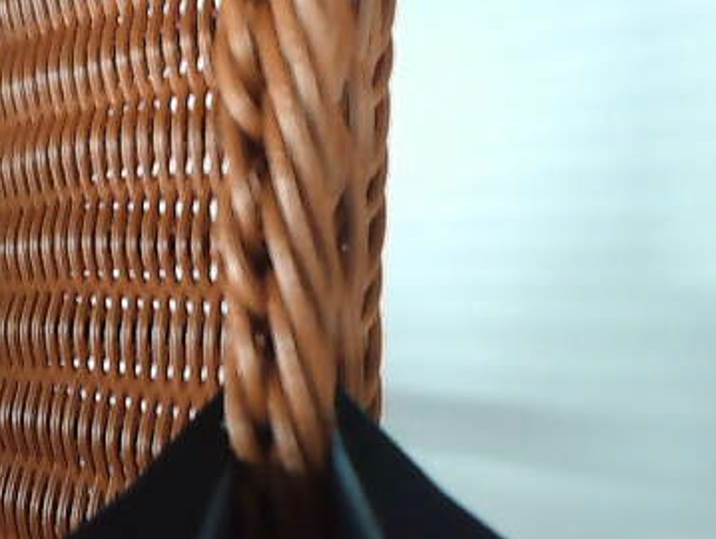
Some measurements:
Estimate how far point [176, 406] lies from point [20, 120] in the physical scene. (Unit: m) 0.093 metres
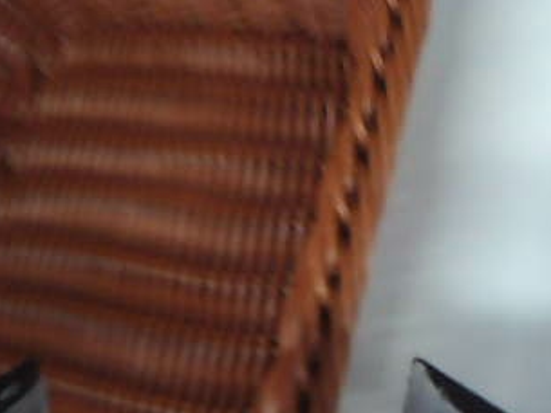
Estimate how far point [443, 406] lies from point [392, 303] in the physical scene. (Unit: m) 0.147 metres
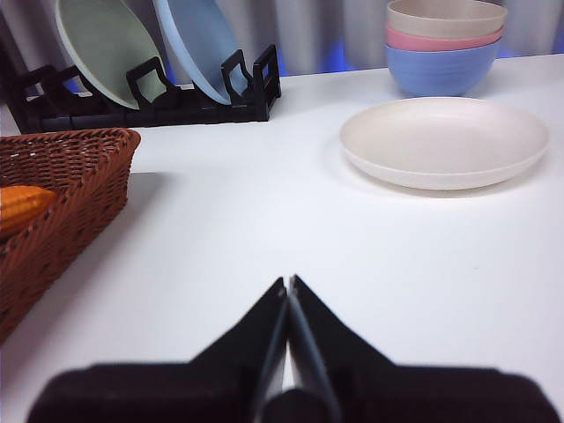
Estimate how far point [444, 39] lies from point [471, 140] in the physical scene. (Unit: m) 0.140 metres
